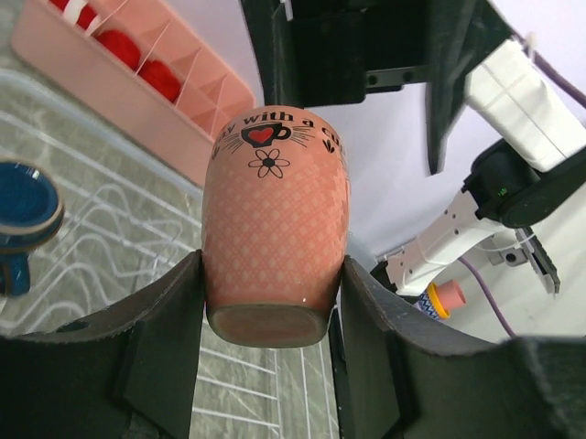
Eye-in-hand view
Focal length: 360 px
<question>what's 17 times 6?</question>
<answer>17 times 6 is 102.</answer>
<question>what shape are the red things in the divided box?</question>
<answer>They look roughly round, like balls.</answer>
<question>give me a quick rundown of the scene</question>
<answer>A black gripper is holding up a salmon-pink mug with a printed design, above a white wire rack. A blue item sits at the left and a pink divided box with red round things is behind the rack. A white and black robot arm is visible on the right.</answer>
<question>Give me a length estimate for the pink mug @ (x=276, y=220). Give it in centimetres.</question>
<answer>9.9cm</answer>
<question>Can I get the width of the pink mug @ (x=276, y=220) (centimetres)?</question>
<answer>5.6cm</answer>
<question>Could you estimate how far the blue mug @ (x=20, y=213) is from the camera (centimetres)?</question>
<answer>21.8cm</answer>
<question>The pink mug @ (x=276, y=220) is how far from the blue mug @ (x=20, y=213) (centimetres)?</question>
<answer>18.6cm</answer>
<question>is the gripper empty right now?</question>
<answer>No, it has something held between its fingers.</answer>
